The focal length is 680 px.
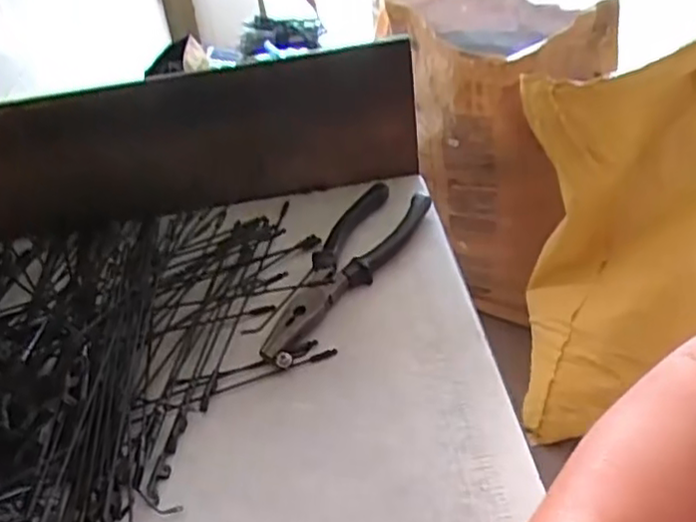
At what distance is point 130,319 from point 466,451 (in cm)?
21.3

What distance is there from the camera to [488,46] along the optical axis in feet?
3.716

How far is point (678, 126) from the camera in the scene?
3.096ft

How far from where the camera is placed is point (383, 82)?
0.517m

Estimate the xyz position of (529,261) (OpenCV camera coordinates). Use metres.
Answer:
(0.341, 0.001, 1.279)

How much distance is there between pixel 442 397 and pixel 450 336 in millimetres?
50

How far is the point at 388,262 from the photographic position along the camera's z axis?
471mm

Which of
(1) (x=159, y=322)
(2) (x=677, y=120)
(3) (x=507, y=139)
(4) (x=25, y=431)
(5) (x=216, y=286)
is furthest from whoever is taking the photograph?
(3) (x=507, y=139)

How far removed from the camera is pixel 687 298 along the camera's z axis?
3.411 feet

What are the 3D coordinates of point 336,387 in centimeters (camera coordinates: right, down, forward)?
(-0.7, 7.3, 39.6)

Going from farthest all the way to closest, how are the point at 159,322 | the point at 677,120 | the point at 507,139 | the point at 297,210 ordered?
1. the point at 507,139
2. the point at 677,120
3. the point at 297,210
4. the point at 159,322

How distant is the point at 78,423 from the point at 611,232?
0.920m

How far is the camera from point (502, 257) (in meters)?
1.284

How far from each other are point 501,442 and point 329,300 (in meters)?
0.141

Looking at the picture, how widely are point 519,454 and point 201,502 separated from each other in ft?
0.541

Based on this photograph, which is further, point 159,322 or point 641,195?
point 641,195

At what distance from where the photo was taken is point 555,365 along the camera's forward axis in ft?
3.792

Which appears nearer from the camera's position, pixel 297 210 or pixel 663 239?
pixel 297 210

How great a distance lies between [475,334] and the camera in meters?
0.417

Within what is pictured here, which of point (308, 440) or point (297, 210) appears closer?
point (308, 440)

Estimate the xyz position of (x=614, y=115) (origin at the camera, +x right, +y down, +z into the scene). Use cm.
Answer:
(35.8, -19.6, 91.6)

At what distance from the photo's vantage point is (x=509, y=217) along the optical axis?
1.201 metres

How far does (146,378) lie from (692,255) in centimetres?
87.4
